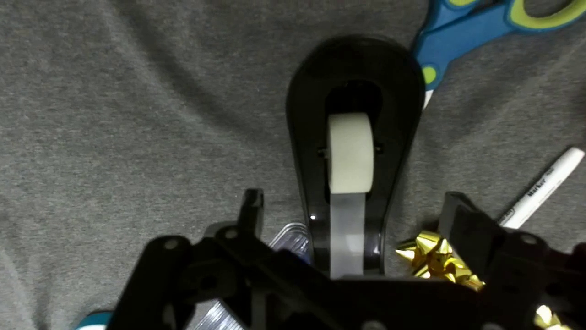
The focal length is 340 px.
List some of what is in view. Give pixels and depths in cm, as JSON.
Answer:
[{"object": "black tape dispenser", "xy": [396, 132], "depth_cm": 15.8}, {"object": "gold bow", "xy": [432, 251], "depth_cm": 24.3}]

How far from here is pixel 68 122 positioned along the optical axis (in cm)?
22.2

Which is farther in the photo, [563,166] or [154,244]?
[563,166]

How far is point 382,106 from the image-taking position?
15.1 centimetres

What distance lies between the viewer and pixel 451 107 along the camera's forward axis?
8.48 inches

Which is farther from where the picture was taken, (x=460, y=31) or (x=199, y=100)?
(x=199, y=100)

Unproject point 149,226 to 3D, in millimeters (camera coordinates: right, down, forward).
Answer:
(-112, 46, 261)

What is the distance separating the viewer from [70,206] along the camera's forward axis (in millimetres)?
254

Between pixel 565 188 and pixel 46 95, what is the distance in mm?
359

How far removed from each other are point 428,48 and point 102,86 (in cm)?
19.8

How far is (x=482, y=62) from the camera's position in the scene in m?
0.202

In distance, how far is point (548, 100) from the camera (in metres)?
0.213

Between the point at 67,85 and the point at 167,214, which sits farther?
the point at 167,214

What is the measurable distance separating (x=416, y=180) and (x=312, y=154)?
107mm

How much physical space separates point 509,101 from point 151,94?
8.91 inches

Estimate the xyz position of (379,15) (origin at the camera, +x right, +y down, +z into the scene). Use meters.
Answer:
(0.049, -0.086, 0.190)

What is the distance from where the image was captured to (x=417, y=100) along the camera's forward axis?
14.9 centimetres

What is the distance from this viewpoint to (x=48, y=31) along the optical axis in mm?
196
